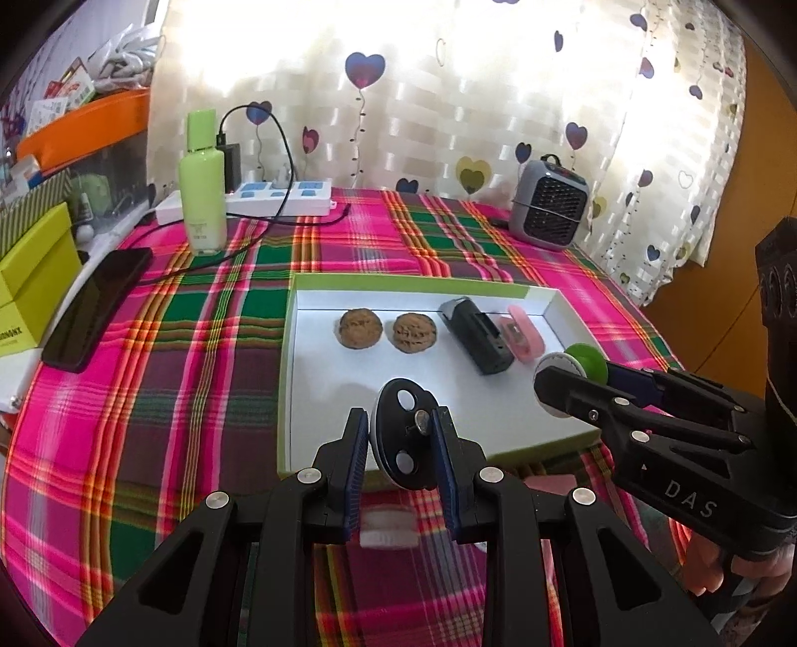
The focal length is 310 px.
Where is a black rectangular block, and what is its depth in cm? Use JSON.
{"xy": [477, 341], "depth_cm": 21.9}
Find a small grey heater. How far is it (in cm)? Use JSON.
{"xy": [548, 207], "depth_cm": 37.6}
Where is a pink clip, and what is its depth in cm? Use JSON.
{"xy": [526, 335], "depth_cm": 22.8}
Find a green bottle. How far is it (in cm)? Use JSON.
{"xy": [202, 194], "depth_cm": 22.5}
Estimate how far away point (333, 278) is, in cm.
21.9
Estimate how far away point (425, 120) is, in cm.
42.1
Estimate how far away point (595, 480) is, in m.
0.17
